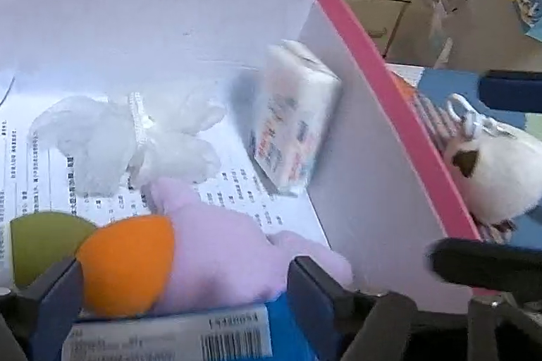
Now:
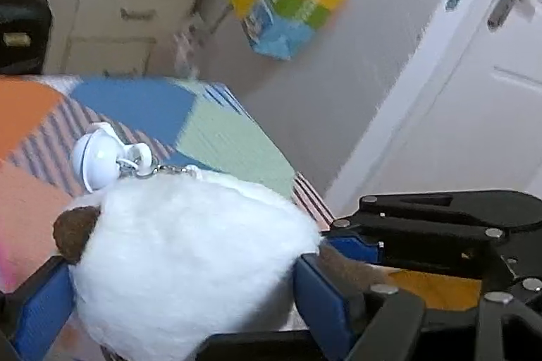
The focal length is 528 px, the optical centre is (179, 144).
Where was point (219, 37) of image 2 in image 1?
[474, 7]
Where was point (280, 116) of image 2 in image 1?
hidden
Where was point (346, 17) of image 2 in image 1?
out of view
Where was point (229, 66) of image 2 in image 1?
[487, 42]
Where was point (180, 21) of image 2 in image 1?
out of view
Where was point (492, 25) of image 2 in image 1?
out of view
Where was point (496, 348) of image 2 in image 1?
on the gripper
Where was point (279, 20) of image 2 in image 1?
out of view
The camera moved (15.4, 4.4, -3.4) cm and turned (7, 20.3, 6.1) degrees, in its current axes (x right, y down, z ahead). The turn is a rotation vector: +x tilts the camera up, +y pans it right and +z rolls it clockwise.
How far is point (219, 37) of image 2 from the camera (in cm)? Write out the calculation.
Same point in image 1: (474, 7)
Lens distortion: too large to triangulate
Estimated depth ≈ 134.6 cm
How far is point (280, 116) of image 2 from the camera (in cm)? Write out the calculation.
Same point in image 1: hidden, so can't triangulate
Estimated depth ≈ 116.3 cm
